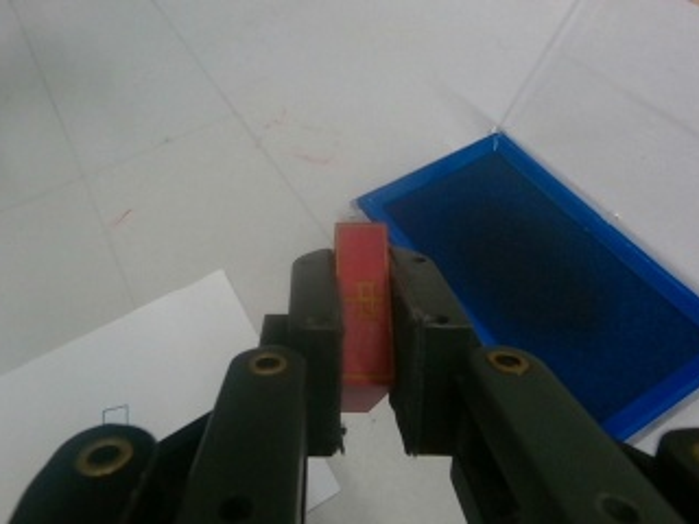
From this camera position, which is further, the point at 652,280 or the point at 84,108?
the point at 84,108

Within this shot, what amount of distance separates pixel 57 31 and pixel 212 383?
29.7 cm

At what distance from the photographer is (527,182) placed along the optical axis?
0.221 metres

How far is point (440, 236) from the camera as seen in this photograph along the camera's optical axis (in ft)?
0.668

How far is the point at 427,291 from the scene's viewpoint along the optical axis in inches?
3.38

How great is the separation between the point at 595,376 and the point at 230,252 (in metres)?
0.155

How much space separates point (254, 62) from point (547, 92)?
0.178 metres

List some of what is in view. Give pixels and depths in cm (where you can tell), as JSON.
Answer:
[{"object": "sheet", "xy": [62, 431]}, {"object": "small red block", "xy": [363, 267], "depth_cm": 9.6}]

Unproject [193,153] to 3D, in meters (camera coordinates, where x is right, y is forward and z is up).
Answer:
(-0.086, 0.255, 0.059)

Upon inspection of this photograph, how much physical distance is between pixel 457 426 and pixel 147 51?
12.80 inches

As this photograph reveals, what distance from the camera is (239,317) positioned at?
200mm

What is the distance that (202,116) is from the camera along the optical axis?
10.71 inches

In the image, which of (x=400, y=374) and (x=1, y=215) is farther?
(x=1, y=215)

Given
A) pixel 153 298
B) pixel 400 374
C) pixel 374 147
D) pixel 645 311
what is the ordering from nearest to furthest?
pixel 400 374, pixel 645 311, pixel 153 298, pixel 374 147

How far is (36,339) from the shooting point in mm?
195

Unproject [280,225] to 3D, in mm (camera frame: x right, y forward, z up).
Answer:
(-33, 227, 17)

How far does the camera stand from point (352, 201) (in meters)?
0.216

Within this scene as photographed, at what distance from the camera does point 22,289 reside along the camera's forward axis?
209mm
